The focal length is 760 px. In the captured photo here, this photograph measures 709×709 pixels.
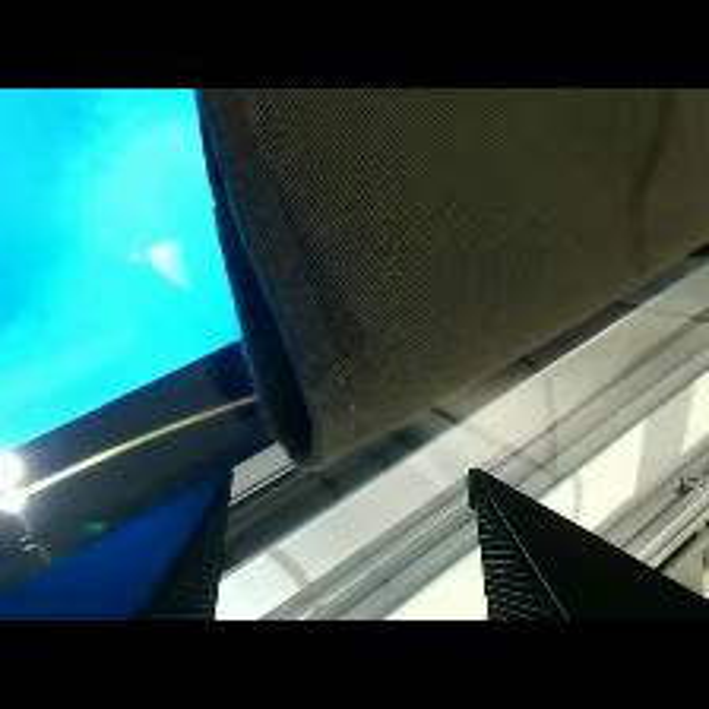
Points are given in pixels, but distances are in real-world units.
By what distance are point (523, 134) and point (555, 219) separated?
3.1 cm

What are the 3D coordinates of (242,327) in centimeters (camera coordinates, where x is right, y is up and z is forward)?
(-2.3, 1.0, 20.0)

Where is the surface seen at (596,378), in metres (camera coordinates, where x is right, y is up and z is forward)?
(0.110, -0.005, 0.314)

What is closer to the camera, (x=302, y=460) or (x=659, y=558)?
(x=302, y=460)

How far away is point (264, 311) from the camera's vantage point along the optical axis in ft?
0.62

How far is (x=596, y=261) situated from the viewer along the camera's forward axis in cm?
26.2

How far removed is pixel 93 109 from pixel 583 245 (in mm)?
165

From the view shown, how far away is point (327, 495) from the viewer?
0.25 meters

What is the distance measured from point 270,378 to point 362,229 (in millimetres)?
46

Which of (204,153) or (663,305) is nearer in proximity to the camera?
(204,153)

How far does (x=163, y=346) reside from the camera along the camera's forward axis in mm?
196

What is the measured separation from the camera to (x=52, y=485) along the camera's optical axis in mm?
194

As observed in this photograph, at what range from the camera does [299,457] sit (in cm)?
20.7

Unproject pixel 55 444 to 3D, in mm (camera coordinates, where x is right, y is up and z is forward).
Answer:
(-69, -20, 191)

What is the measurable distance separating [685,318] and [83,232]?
270 mm

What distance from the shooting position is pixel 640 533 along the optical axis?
0.38 meters

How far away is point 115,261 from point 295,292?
0.142ft

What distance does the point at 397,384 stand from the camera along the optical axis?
20.7cm

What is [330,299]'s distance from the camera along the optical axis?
19.1 cm

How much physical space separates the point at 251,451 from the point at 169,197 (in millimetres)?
82
